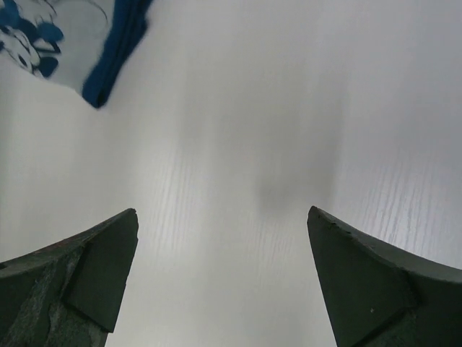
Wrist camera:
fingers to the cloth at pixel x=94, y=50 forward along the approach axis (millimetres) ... 227
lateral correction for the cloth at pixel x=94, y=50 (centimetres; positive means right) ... -14.8
